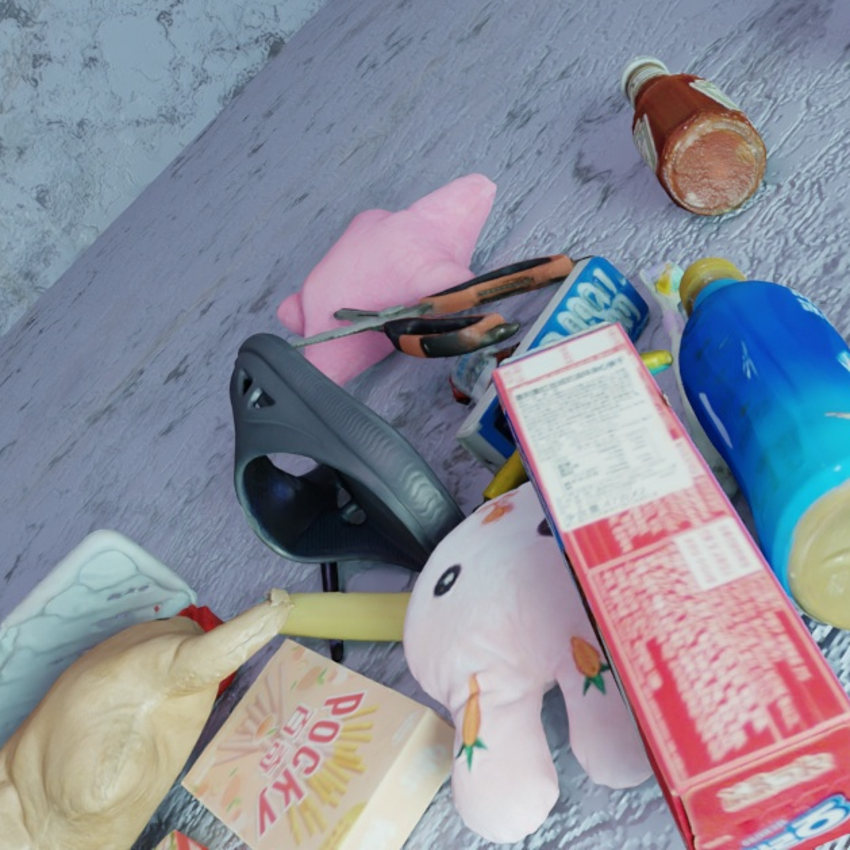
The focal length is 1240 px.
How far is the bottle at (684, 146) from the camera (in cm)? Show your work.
Edge pixels: (632, 60), (744, 205)
Physical size parallel to the image plane ≈ 11.0 cm
Size in the image = sqrt((744 - 632)^2 + (205 - 60)^2) = 183 px
Distance = focal length * physical size / size in the image = 1240 * 11.0 / 183 = 74.5 cm
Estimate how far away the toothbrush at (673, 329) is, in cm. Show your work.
Edge pixels: (670, 262), (727, 493)
Physical size parallel to the image plane ≈ 11.1 cm
Size in the image = sqrt((727 - 670)^2 + (493 - 262)^2) = 238 px
Distance = focal length * physical size / size in the image = 1240 * 11.1 / 238 = 57.8 cm
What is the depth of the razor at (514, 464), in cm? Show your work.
Edge pixels: (482, 496), (666, 349)
Physical size parallel to the image plane ≈ 10.3 cm
Size in the image = sqrt((666 - 482)^2 + (496 - 349)^2) = 236 px
Distance = focal length * physical size / size in the image = 1240 * 10.3 / 236 = 54.1 cm
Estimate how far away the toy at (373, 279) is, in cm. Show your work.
Edge pixels: (304, 354), (492, 181)
Physical size parallel to the image plane ≈ 18.2 cm
Size in the image = sqrt((492 - 304)^2 + (354 - 181)^2) = 255 px
Distance = focal length * physical size / size in the image = 1240 * 18.2 / 255 = 88.5 cm
